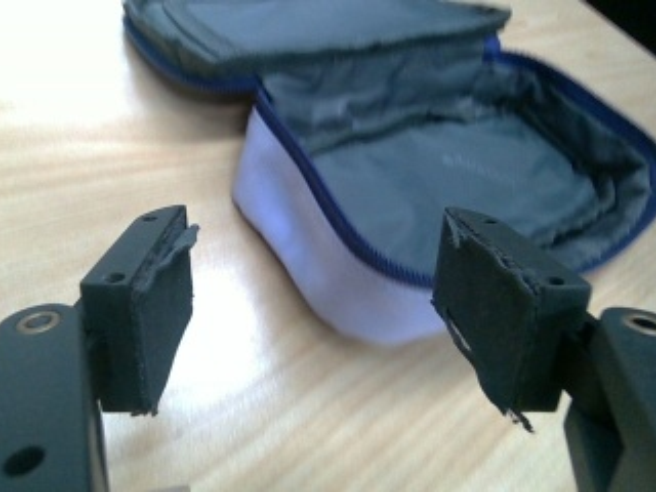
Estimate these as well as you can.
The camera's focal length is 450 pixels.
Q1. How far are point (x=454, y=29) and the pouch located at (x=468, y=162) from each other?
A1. Approximately 73mm.

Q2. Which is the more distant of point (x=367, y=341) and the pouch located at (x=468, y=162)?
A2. The pouch located at (x=468, y=162).

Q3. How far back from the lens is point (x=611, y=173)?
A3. Approximately 265mm.

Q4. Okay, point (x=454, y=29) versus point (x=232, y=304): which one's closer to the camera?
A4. Point (x=232, y=304).

